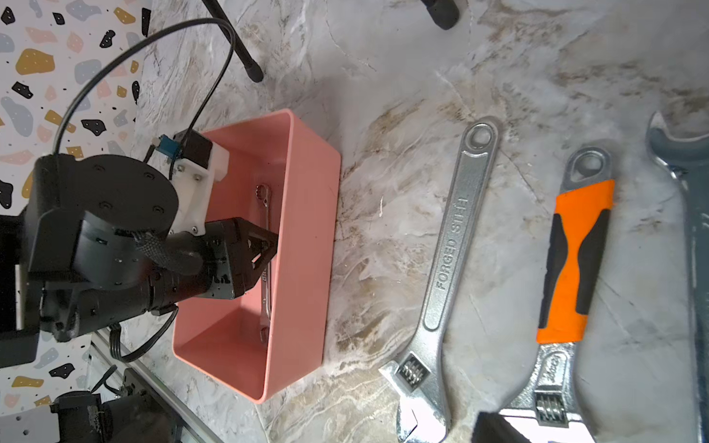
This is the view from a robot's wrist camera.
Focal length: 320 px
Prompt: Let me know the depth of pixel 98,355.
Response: It's 64.3 centimetres away.

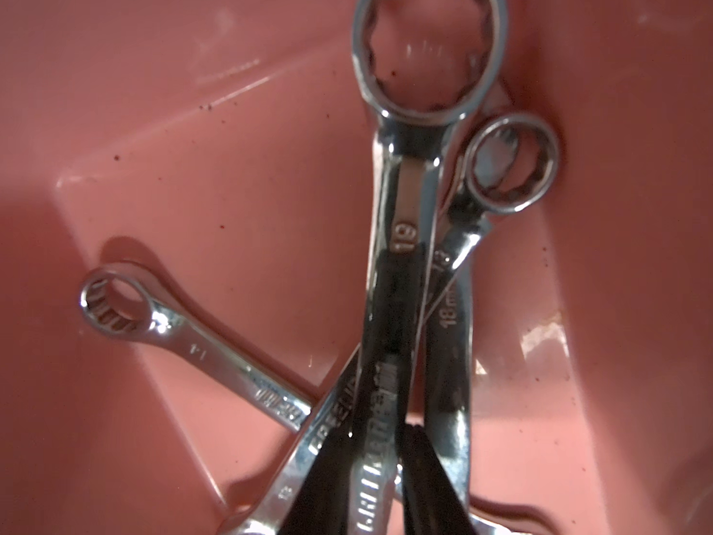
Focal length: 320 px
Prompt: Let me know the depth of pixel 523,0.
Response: It's 6.6 centimetres away.

